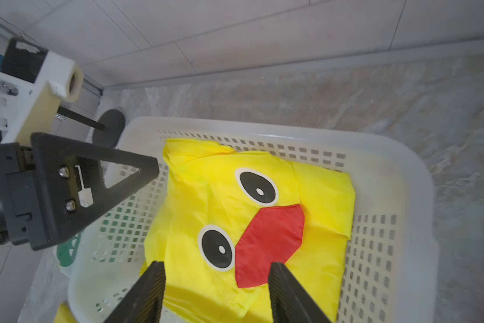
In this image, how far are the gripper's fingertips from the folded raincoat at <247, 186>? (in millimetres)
159 mm, roughly.
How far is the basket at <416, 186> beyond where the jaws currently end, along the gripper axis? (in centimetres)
That'd be 4.8 cm.
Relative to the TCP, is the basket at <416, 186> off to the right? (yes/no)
Yes
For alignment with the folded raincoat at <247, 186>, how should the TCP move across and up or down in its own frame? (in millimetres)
It's 36 mm right and 56 mm down in the gripper's frame.
